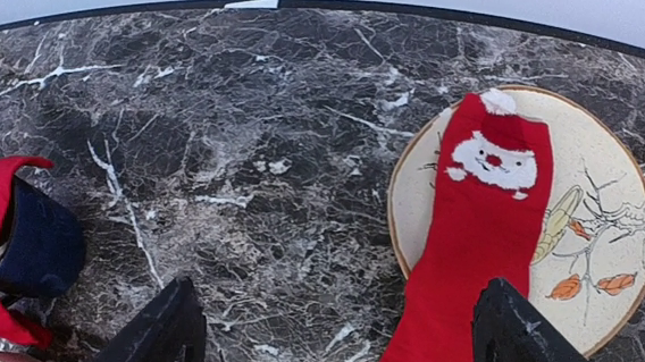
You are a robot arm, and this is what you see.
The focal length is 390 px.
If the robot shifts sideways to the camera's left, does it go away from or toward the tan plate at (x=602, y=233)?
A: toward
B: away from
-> B: away from
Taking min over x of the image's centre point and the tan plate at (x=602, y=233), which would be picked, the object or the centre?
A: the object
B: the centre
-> B: the centre
